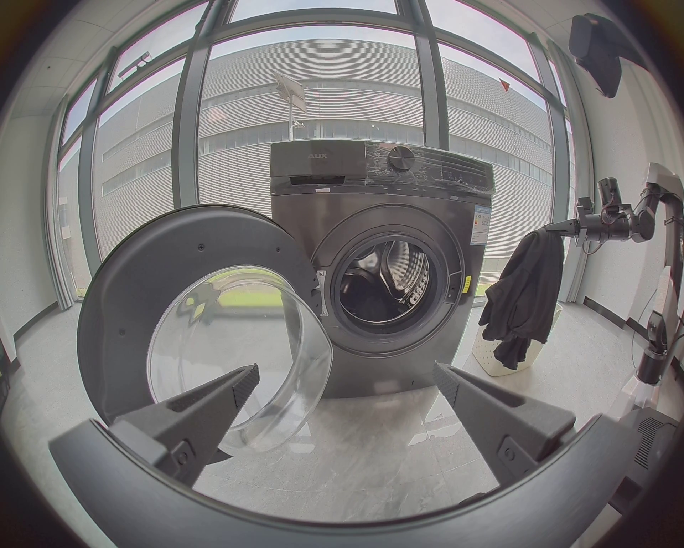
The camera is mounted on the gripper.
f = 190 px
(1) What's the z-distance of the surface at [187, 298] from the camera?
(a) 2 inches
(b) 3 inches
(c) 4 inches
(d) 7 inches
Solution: d
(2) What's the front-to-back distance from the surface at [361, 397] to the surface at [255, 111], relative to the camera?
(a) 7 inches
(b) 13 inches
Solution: a
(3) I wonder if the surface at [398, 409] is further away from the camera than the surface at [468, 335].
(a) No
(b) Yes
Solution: a
